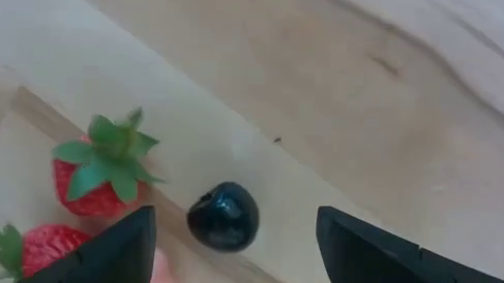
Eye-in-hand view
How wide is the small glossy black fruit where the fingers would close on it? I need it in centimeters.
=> 2.4 cm
